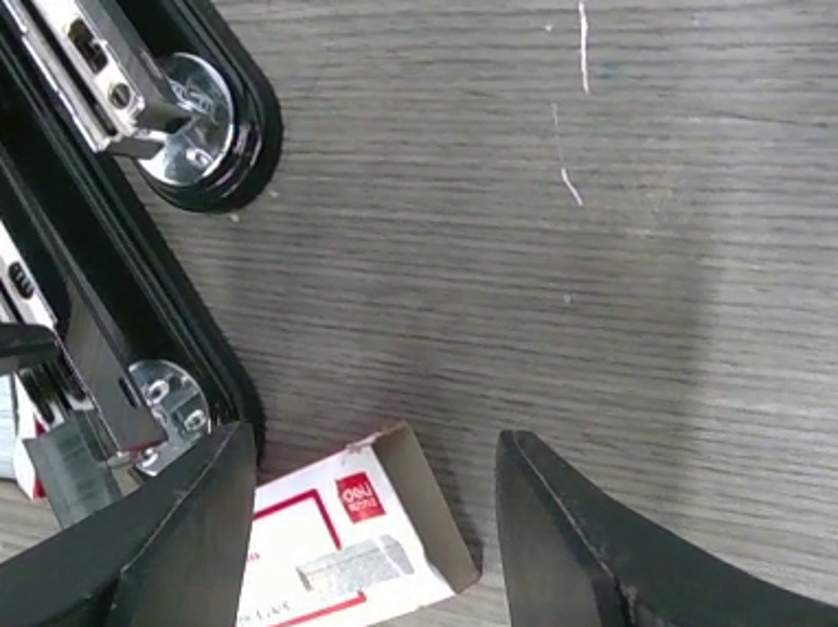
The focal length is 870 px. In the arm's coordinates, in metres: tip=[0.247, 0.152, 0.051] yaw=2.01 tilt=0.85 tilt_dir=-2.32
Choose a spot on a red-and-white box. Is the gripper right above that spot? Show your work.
Red-and-white box: at (343, 555)
Going straight down, the gripper lands at: (448, 409)
Error right in the image ≈ -0.017 m
Error up in the image ≈ -0.029 m
Image right, in the arm's axes = (cos(yaw), sin(yaw)) = (cos(2.01), sin(2.01)) = (-0.425, 0.905)
Image up, in the arm's axes = (-sin(yaw), cos(yaw)) = (-0.905, -0.425)
Move = error right × image right + error up × image up = -0.017 × (-0.425, 0.905) + (-0.029) × (-0.905, -0.425) = (0.033, -0.003) m
New position = tip + move = (0.247, 0.152) + (0.033, -0.003) = (0.280, 0.149) m
Length of the move = √(0.033² + (-0.003)²) = 0.033 m
Lined up (within 0.02 m)? 0.033 ≥ 0.02, so no
